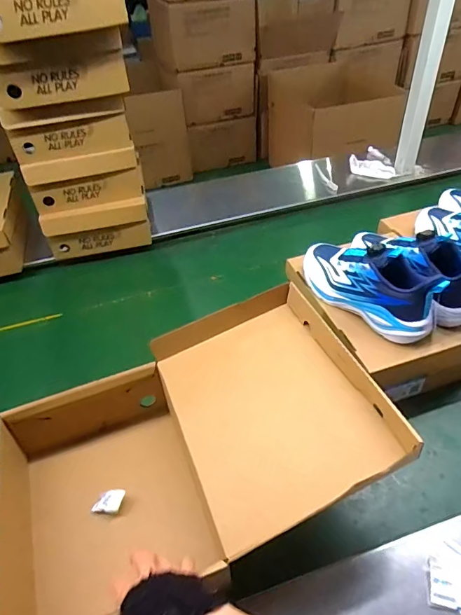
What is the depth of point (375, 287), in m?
0.631
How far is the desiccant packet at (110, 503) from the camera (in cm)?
59.0
